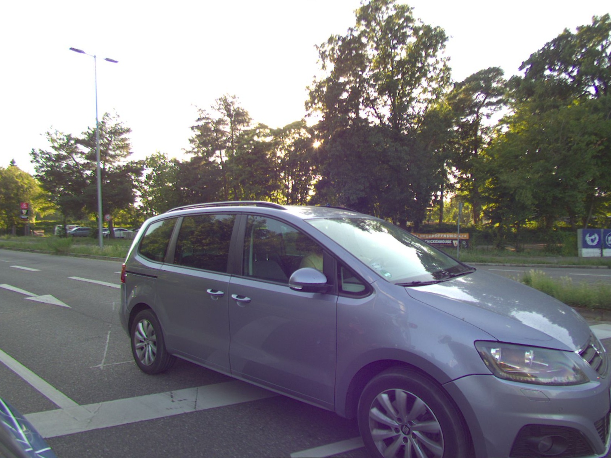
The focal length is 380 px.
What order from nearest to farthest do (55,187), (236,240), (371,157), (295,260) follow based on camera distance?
(236,240) < (295,260) < (371,157) < (55,187)

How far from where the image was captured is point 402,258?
338 cm

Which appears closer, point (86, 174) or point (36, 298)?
point (36, 298)

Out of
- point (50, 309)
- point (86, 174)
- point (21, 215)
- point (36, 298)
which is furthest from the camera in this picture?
point (21, 215)

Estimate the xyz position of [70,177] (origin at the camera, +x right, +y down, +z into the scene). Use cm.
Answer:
(-2933, -629, 4840)

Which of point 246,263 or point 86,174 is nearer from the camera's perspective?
point 246,263

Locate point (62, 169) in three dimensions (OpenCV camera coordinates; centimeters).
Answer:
(-2692, -642, 4294)

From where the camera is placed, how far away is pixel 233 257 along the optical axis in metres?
3.69

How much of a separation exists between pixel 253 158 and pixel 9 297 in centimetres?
4307

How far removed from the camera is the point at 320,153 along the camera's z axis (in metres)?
24.4

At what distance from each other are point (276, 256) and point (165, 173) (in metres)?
67.0

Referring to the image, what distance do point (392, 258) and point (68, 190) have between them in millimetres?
47964

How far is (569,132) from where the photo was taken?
78.8 ft

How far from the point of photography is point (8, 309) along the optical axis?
23.8ft

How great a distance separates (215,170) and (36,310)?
1920 inches

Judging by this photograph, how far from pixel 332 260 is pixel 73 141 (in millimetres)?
49572

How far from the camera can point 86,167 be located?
44.7 meters

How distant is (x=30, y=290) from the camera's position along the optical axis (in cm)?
951

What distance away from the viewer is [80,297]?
8.52m

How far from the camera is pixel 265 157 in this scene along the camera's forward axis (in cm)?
5304

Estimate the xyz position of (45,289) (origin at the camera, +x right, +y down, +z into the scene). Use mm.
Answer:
(-6523, 1470, 9741)

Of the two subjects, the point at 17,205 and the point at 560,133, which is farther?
the point at 17,205

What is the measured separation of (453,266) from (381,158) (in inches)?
930
